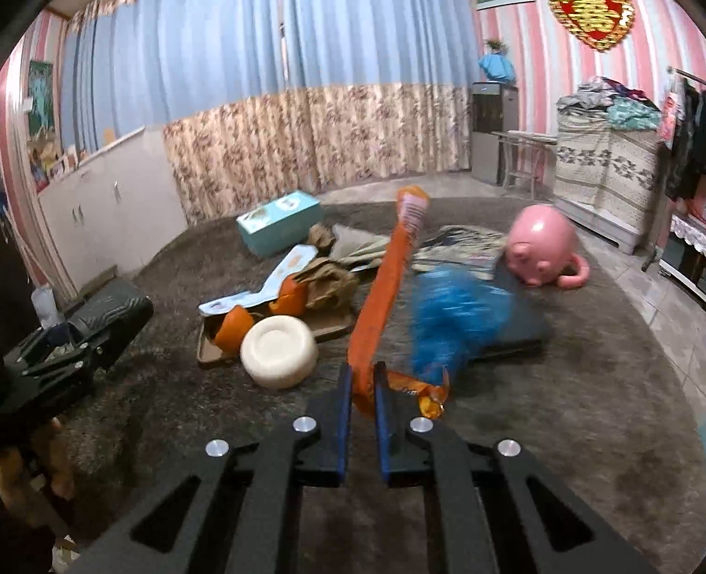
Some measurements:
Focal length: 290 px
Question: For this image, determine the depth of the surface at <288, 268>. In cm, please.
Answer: The camera is 30.9 centimeters from the surface at <288, 268>.

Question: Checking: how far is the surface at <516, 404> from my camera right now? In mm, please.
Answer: I'd say 158 millimeters.

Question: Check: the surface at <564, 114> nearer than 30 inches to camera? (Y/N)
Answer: N

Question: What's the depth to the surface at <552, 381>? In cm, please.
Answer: Its depth is about 16.5 centimeters.

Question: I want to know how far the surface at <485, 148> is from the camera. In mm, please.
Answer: It's 2264 millimeters away.

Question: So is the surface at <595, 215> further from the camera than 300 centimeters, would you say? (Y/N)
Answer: N

